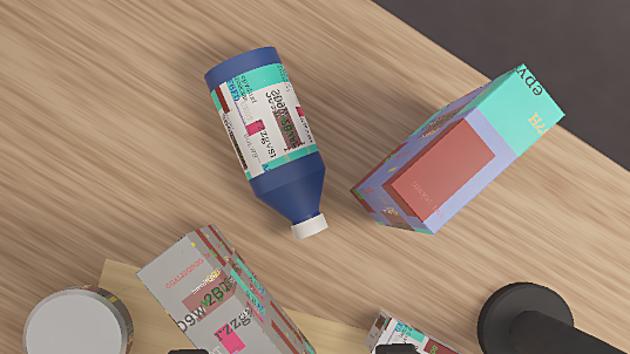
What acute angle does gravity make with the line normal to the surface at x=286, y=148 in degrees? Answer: 11
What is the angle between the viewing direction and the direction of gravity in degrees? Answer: 5
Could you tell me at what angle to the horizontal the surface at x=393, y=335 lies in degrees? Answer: 0
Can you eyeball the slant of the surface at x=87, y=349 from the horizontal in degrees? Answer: 0
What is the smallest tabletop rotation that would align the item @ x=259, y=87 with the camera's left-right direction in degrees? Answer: 67
